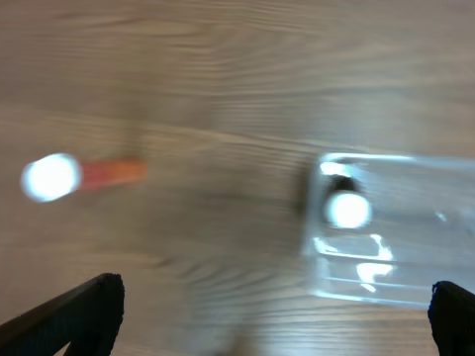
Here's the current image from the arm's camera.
[request] Measured horizontally, which side edge of the photo is a longer distance from the white cap at (x=52, y=174): left or right?
[reply] Right
[request] If you counted objects on each side of the photo's vertical midline, which side's count, right or left, would include the white cap at (x=52, y=174)?
[reply] Left
